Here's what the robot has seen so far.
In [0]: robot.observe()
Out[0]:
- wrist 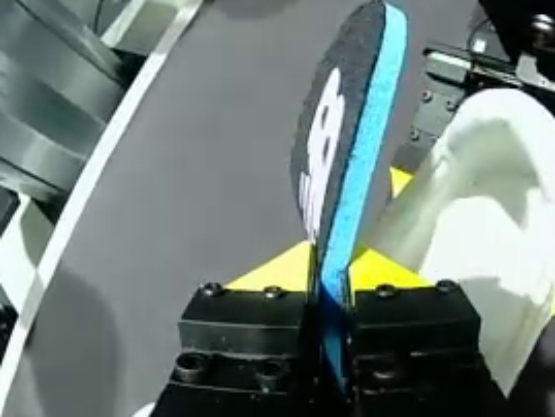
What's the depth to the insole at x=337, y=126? 11.2 cm
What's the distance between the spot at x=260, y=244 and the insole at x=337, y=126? 19.7 cm
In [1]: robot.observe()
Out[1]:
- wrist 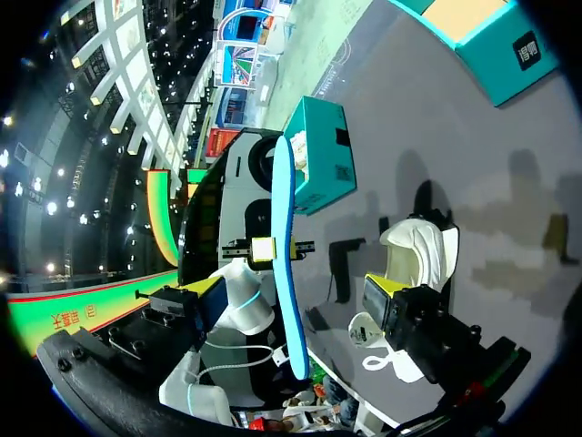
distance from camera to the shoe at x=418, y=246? 20.1 cm
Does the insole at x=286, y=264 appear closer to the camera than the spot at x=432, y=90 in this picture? yes
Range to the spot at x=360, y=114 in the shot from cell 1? 47.0 cm
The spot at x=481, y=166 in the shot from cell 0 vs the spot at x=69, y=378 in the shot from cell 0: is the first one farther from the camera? no
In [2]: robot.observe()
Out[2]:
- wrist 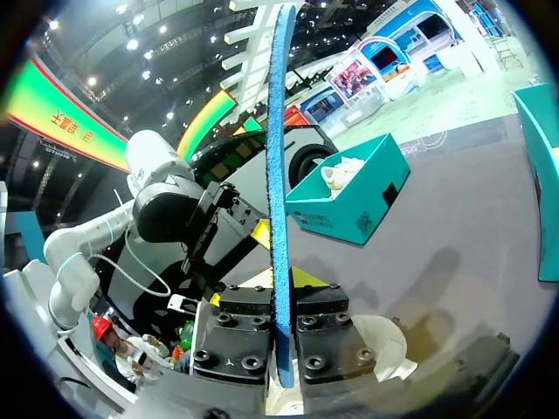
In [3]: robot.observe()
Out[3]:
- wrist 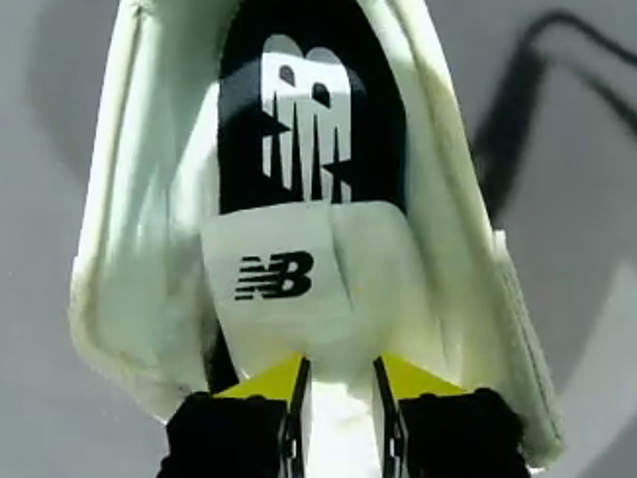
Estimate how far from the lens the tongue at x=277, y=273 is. 10.5 cm
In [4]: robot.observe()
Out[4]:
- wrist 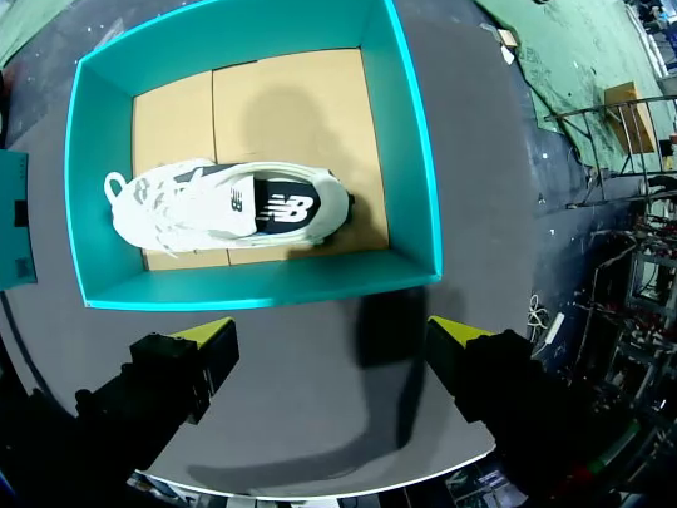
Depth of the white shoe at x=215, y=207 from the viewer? 22.6 cm
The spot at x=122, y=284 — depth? 25.2 cm
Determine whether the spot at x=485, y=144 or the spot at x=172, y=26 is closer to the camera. the spot at x=172, y=26
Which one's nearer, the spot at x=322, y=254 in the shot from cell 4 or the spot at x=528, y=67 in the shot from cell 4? the spot at x=322, y=254 in the shot from cell 4
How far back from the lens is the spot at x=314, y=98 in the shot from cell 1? 53.1 cm
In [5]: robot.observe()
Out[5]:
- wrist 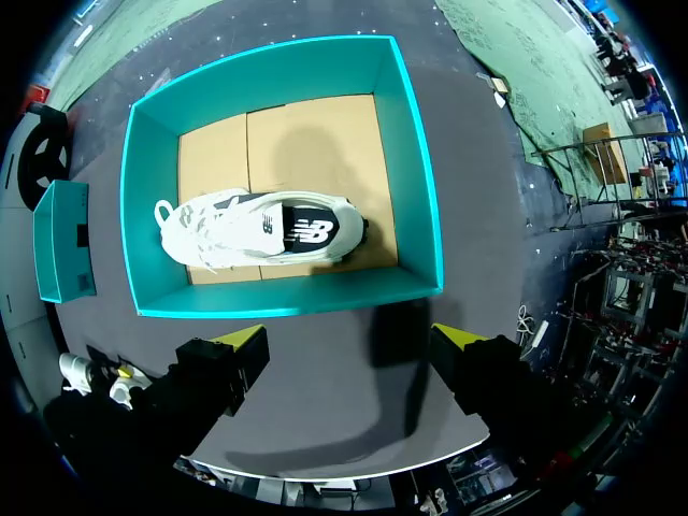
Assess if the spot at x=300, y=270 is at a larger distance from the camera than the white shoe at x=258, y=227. yes
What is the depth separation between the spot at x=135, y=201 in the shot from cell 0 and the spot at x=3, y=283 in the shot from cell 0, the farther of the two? 48.1 cm
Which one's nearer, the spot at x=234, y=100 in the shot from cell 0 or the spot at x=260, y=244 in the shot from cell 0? the spot at x=260, y=244 in the shot from cell 0
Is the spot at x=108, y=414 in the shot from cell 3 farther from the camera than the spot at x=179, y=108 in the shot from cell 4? no
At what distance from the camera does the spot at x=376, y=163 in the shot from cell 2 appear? 40.9 cm
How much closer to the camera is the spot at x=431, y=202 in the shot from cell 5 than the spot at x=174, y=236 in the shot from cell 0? 14.2 cm
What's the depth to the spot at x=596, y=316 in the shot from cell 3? 19.6 cm
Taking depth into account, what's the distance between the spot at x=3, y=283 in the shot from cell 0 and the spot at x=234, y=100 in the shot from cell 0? 82.9 cm
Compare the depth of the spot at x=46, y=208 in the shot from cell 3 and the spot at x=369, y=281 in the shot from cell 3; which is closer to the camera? the spot at x=369, y=281 in the shot from cell 3
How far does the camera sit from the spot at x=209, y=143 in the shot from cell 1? 649.9 cm
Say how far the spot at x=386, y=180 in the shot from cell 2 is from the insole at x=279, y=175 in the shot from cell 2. 44.3 cm
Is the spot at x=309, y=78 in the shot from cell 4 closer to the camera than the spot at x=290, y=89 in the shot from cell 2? yes
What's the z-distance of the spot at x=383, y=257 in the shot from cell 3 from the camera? 10.6 cm
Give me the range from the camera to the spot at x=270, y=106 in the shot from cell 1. 557.8 cm
